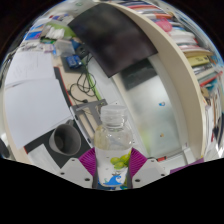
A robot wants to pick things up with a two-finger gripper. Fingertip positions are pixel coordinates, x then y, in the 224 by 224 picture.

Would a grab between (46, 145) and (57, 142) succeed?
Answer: Yes

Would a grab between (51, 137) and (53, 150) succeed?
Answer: No

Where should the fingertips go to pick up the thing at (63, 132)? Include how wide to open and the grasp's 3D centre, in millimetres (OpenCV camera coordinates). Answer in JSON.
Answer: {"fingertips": [[49, 130], [56, 136]], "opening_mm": 25, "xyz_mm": [-158, 57, 185]}

